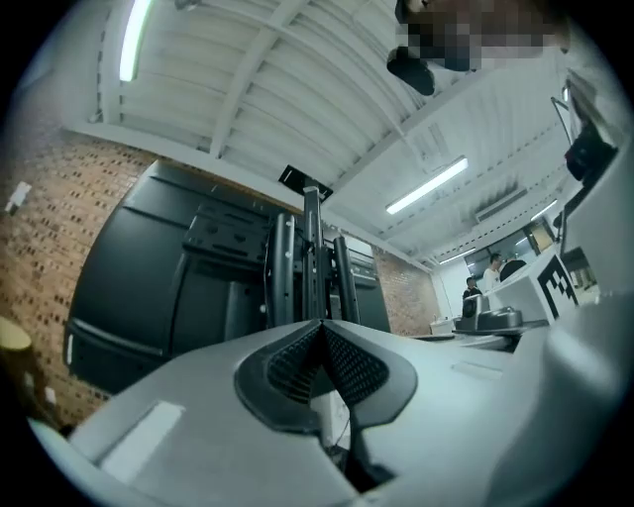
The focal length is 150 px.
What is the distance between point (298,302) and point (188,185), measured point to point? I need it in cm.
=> 50.1 centimetres
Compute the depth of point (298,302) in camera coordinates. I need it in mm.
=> 383 millimetres
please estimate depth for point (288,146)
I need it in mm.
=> 1372 millimetres
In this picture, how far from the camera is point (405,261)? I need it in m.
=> 3.357 metres
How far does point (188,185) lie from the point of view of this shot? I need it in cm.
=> 36.3 centimetres
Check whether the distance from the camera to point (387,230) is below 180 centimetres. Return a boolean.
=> false
